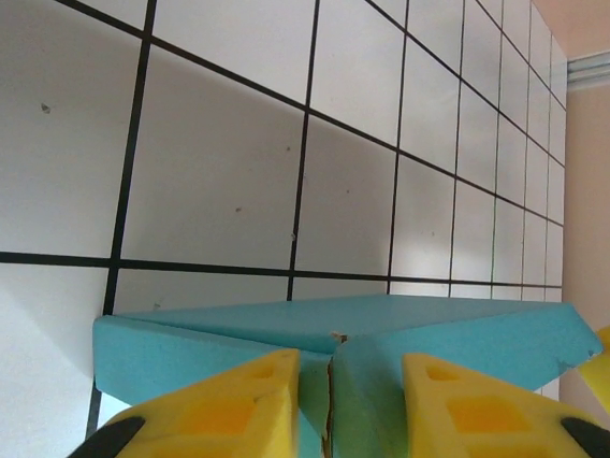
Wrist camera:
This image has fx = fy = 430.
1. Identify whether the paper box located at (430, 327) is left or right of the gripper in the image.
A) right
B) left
A)
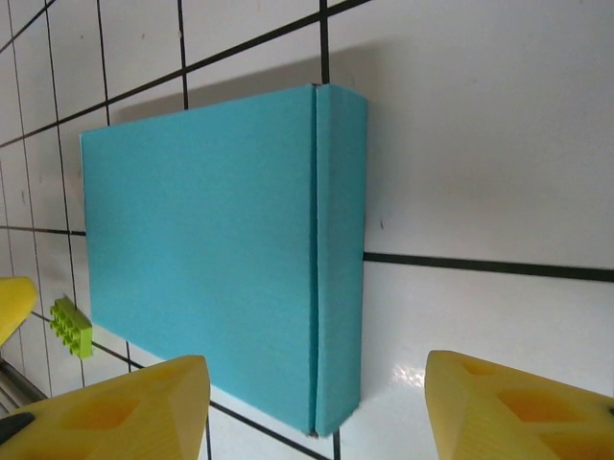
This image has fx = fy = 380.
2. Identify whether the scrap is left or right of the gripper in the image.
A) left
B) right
A)
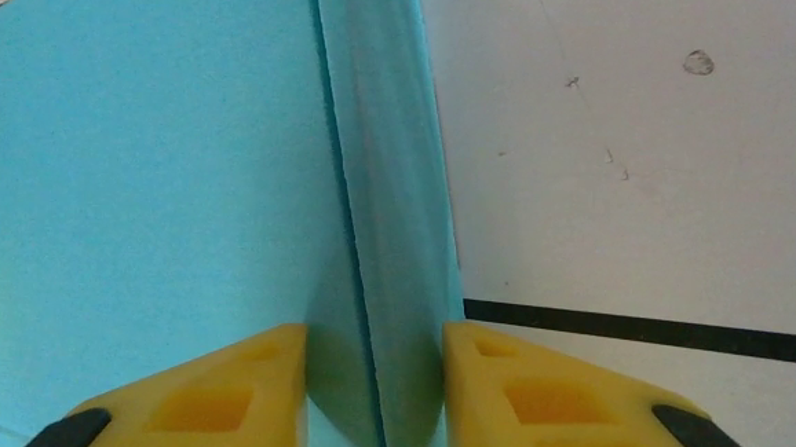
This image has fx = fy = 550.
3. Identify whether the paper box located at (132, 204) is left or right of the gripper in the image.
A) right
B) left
B)
